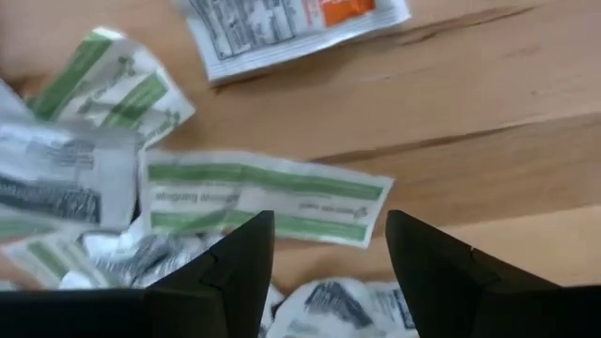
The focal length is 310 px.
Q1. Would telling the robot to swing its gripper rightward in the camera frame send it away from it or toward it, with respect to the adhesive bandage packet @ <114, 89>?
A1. Away from it.

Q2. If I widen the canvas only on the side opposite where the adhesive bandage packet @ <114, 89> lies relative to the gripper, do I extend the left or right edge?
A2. Right.

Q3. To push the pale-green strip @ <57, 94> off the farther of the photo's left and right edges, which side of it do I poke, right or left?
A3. Left.

